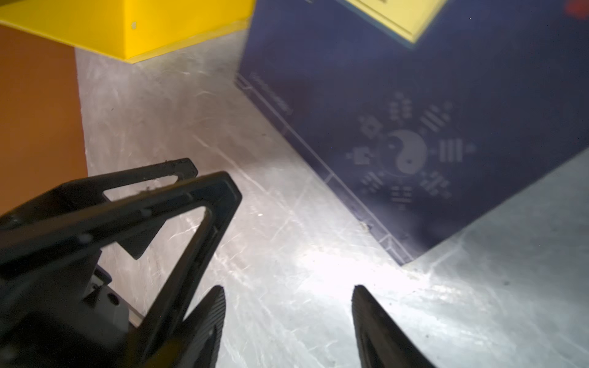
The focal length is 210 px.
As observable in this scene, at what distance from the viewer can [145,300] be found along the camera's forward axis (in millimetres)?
359

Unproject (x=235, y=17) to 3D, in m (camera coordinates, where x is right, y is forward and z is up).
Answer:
(-0.045, 0.180, 0.132)

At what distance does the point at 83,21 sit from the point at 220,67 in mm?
203

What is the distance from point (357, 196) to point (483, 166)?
0.061 m

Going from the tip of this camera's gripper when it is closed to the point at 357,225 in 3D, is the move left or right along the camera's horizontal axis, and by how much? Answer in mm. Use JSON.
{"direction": "right", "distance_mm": 49}

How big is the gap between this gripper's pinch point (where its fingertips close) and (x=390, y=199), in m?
0.076

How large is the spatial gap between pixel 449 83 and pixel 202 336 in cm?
14.4

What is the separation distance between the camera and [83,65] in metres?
0.448

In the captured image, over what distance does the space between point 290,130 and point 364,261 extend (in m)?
0.102

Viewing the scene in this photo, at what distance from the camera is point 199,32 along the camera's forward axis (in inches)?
8.20

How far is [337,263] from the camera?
15.2cm

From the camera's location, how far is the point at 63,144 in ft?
1.581

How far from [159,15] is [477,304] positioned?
0.373 meters

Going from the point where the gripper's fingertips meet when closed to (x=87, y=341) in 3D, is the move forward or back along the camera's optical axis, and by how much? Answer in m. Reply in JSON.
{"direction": "back", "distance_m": 0.036}

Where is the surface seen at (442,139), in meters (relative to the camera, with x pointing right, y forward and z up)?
(0.077, 0.102, 0.018)

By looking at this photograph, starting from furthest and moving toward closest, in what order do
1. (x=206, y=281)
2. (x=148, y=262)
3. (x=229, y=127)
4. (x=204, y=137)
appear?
(x=148, y=262), (x=206, y=281), (x=204, y=137), (x=229, y=127)

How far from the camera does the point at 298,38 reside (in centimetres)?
13.2

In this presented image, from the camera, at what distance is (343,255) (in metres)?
0.149

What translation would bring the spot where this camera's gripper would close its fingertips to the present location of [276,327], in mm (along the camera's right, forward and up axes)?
(-9, 97, -79)

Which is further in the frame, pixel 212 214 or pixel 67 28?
pixel 67 28

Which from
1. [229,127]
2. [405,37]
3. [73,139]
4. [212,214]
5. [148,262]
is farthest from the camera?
[73,139]

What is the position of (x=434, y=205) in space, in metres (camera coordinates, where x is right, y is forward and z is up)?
(0.077, 0.108, -0.013)

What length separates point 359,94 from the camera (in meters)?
0.121

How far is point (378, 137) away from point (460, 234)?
0.216ft

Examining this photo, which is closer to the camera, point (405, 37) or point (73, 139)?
point (405, 37)

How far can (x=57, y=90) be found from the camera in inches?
18.29
